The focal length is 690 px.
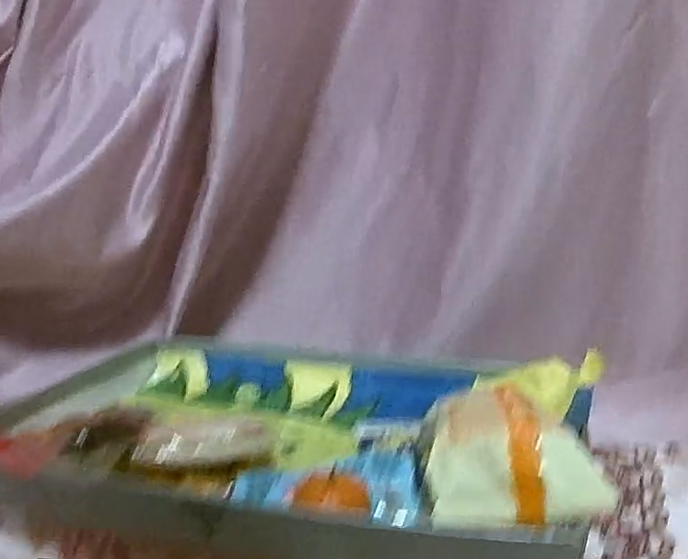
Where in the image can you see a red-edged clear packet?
(94, 444)

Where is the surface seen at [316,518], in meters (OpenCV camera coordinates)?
(-0.011, 0.098, 0.270)

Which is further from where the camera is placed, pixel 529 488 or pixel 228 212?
pixel 228 212

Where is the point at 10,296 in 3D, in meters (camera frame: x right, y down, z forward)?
(-0.275, 0.006, 0.521)

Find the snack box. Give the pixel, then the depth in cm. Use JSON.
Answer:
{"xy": [279, 531], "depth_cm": 27.7}

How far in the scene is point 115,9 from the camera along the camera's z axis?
61.6cm

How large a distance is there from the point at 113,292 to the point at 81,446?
26.8 cm

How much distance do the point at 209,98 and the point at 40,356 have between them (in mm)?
267

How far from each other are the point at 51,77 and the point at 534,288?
19.46 inches

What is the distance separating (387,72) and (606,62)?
0.212 meters

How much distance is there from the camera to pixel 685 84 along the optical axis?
0.548 meters

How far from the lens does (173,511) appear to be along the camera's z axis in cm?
29.1

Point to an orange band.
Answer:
(518, 471)

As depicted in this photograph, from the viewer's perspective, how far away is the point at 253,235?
26.14 inches

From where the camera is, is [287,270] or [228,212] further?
[287,270]

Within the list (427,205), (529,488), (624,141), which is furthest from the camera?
(427,205)

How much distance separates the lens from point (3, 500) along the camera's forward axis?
0.329 metres

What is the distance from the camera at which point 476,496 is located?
27.0cm

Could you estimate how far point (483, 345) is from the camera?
0.610 metres

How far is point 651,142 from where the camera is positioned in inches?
22.11
